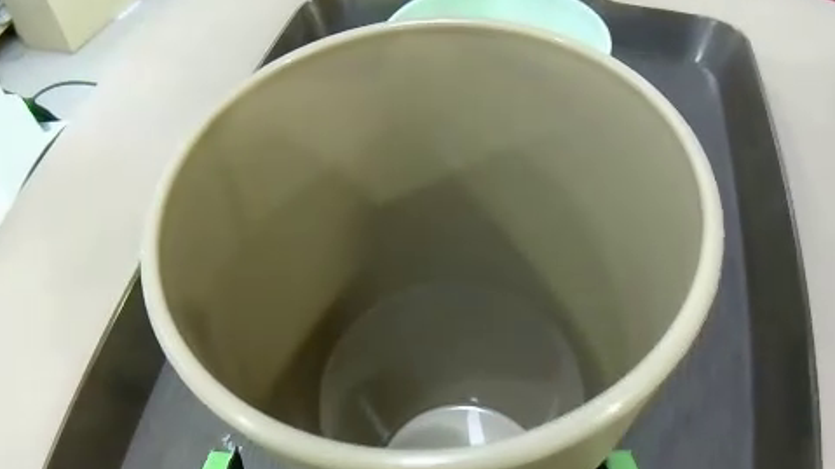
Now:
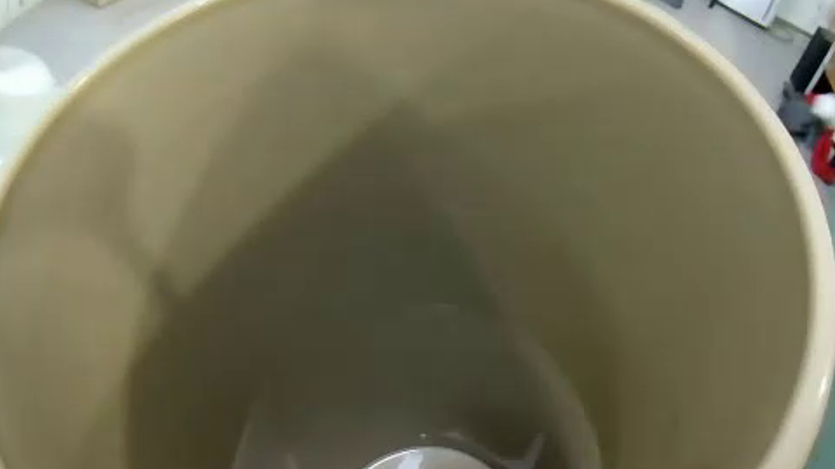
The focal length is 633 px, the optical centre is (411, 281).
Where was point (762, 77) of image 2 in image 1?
out of view
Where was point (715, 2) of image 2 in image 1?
out of view
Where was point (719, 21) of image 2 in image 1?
out of view
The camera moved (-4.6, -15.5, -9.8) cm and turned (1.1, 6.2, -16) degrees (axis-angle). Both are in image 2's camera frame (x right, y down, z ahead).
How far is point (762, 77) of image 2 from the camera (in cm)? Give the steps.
Match in image 1: out of view, so can't triangulate
Depth ≈ 255.4 cm
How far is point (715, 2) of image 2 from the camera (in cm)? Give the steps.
Match in image 1: out of view, so can't triangulate
Depth ≈ 296.4 cm
